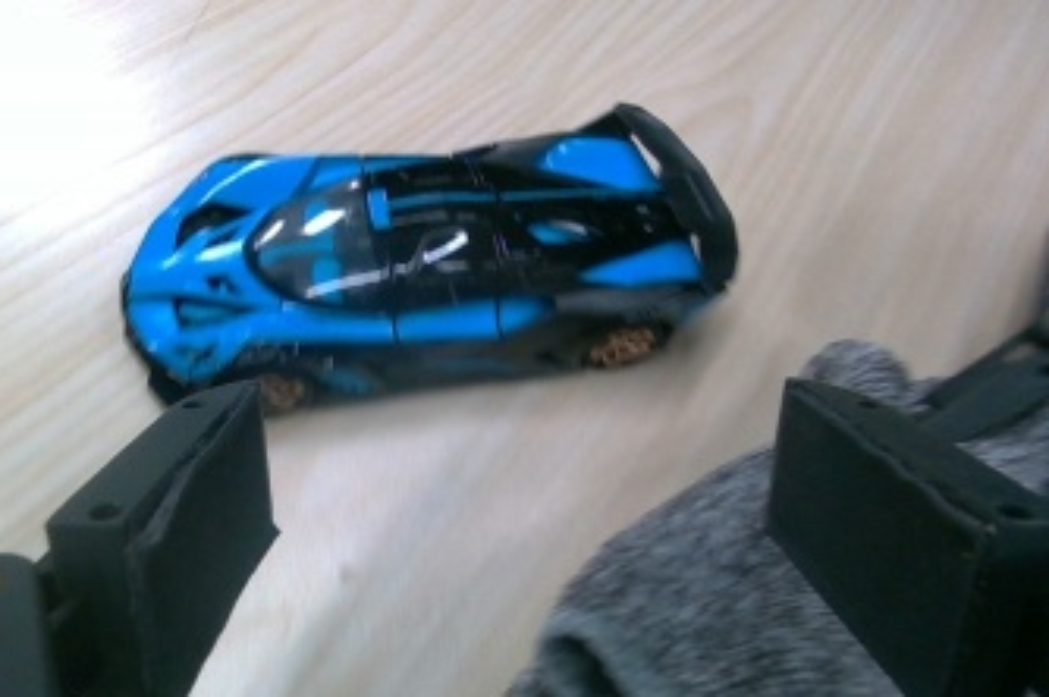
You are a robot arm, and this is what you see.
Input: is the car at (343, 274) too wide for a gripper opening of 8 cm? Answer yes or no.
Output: No
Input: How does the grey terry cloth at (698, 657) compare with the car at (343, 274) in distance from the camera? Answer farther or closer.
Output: closer
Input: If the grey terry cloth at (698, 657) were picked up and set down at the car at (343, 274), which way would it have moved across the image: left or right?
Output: left
